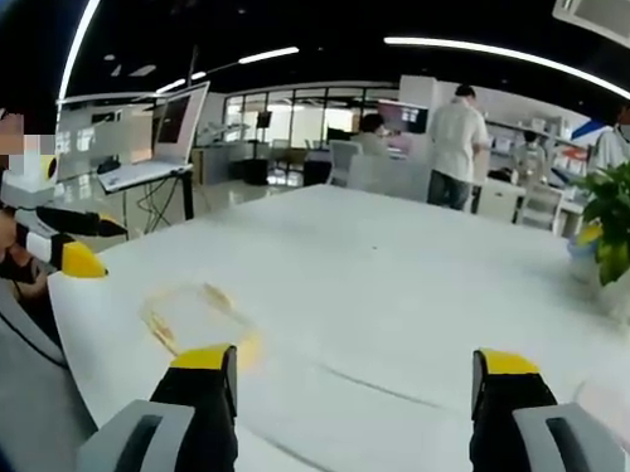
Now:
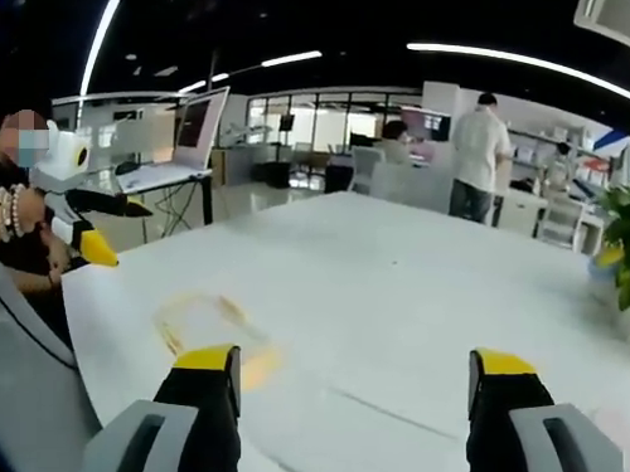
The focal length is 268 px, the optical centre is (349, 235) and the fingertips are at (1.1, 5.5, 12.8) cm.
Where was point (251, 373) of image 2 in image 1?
[243, 358]
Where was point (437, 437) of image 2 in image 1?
[431, 409]
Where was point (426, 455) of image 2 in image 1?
[419, 428]
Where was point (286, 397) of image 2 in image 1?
[278, 379]
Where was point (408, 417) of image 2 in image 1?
[401, 391]
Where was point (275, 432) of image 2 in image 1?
[268, 414]
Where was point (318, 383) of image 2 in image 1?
[306, 364]
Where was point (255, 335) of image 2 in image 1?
[242, 320]
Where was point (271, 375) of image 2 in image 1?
[261, 359]
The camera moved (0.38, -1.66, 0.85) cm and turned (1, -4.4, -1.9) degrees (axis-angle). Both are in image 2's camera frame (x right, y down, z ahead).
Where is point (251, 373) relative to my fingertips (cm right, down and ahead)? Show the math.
In image 1: (243, 358)
Lens distortion: too large to triangulate
Depth by eye ≈ 25.6 cm
Right of the camera ≈ -10.9 cm
Down from the camera ≈ 15.6 cm
From the fingertips = (right, down, depth) - fingertips = (-10.9, 15.6, 25.6) - (1.1, 5.5, 12.8) = (-12.0, 10.1, 12.8) cm
Is that point where the fingertips would close? no
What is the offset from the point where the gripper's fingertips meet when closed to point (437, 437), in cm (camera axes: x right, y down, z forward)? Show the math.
In image 1: (431, 409)
Lens distortion: too large to triangulate
Depth by eye ≈ 19.6 cm
Right of the camera ≈ 8.7 cm
Down from the camera ≈ 19.9 cm
From the fingertips = (right, down, depth) - fingertips = (8.7, 19.9, 19.6) - (1.1, 5.5, 12.8) = (7.6, 14.4, 6.8) cm
Is that point where the fingertips would close? no
